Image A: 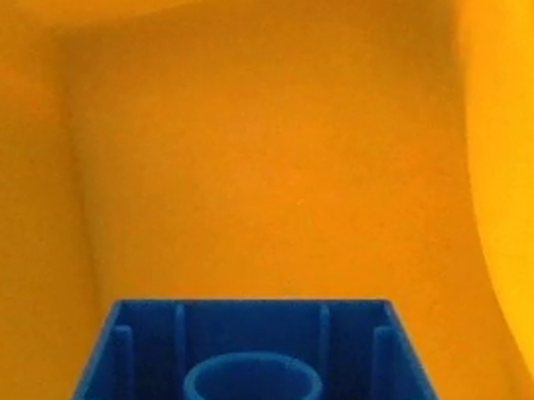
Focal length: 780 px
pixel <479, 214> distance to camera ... 16.7 cm.
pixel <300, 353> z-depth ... 8.6 cm.
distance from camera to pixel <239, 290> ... 19.8 cm.
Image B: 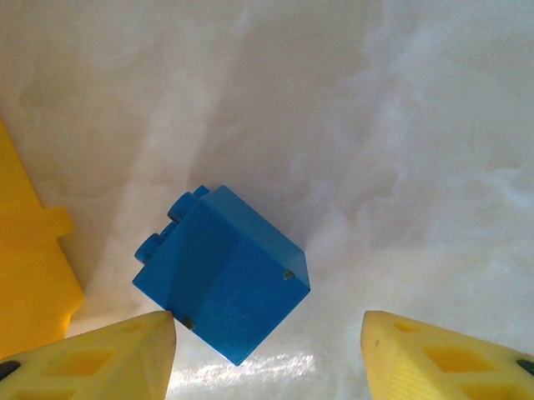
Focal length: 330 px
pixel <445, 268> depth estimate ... 11.7 cm.
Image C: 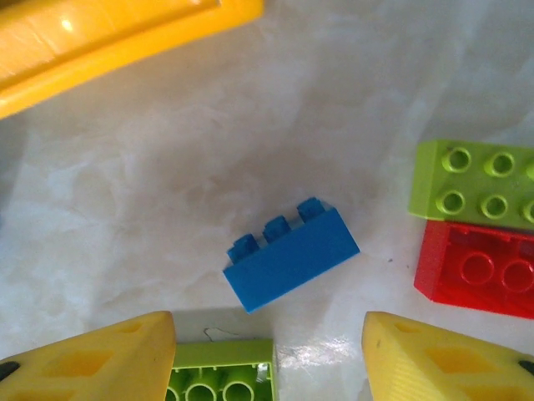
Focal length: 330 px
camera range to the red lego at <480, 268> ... 12.7 cm.
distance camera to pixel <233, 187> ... 15.1 cm.
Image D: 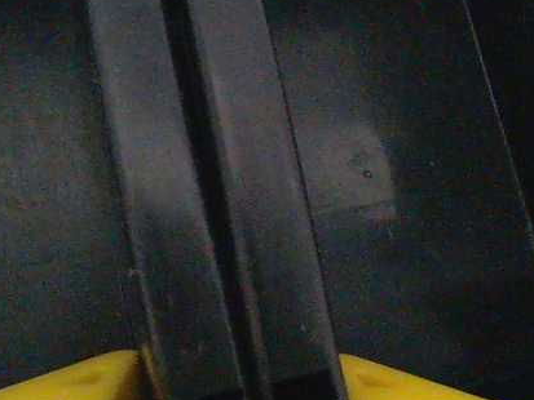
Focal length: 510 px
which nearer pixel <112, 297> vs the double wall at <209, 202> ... The double wall at <209, 202>.
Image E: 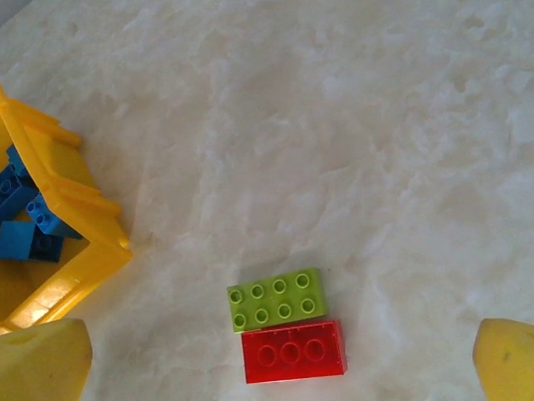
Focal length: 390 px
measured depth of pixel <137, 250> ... 33.1 cm.
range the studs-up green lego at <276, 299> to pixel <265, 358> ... 3.8 cm.
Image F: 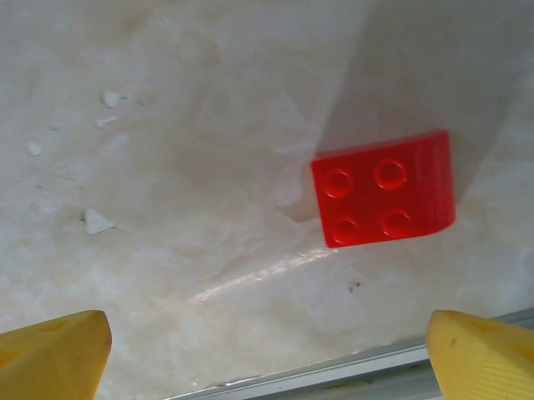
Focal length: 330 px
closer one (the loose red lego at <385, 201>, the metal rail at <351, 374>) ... The loose red lego.
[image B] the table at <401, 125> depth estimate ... 11.0 cm.
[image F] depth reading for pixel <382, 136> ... 11.9 cm.
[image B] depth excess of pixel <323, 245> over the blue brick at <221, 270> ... 2.8 cm.
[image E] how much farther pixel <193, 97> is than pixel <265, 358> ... 9.2 cm.
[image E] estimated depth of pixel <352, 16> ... 31.0 cm.
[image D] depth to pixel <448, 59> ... 16.2 cm.
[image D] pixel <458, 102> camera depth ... 16.0 cm.
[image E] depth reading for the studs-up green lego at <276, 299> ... 26.0 cm.
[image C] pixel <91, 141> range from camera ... 15.3 cm.
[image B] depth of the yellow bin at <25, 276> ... 9.8 cm.
